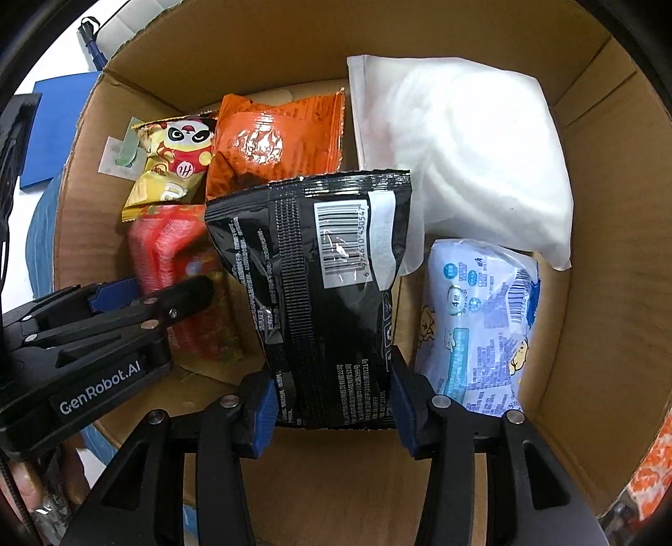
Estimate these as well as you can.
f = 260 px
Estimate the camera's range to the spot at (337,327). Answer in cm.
9.5 cm
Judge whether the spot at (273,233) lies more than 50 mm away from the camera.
Yes
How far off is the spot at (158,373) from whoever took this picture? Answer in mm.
68 mm
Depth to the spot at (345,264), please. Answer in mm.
91 mm
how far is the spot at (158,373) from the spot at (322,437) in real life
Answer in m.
0.111 m
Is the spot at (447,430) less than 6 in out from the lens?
Yes
